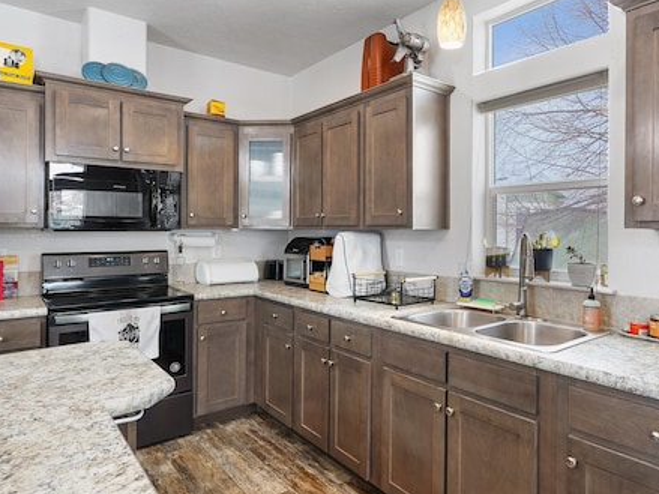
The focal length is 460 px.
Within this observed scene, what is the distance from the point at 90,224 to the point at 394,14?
247 centimetres

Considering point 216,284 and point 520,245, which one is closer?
point 520,245

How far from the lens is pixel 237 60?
4.15m

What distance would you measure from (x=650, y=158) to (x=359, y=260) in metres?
1.89

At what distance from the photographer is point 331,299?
9.67ft

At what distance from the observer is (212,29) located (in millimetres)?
3516

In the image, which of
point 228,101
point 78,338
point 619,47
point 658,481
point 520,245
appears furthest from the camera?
point 228,101

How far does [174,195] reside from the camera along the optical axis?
11.5ft

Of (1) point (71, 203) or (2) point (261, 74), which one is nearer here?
(1) point (71, 203)

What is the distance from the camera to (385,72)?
303cm

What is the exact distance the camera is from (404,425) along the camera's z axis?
2.18m

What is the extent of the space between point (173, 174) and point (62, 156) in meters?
0.67

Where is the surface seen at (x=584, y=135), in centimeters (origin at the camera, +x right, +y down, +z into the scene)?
(128, -56, 218)

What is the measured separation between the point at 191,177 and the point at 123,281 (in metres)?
0.90

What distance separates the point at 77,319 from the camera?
2870 mm

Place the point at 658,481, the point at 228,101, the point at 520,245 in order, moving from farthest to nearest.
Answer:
the point at 228,101 → the point at 520,245 → the point at 658,481

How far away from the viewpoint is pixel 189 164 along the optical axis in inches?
144

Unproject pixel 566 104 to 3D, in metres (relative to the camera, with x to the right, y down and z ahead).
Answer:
(1.23, -0.74, 2.25)

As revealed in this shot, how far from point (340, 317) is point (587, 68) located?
1.78 m

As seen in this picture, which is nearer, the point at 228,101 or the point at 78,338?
the point at 78,338

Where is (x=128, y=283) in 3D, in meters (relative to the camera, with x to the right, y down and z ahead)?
(-1.46, 0.26, 3.60)

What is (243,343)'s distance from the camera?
349cm

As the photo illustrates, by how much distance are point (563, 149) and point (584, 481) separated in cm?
157
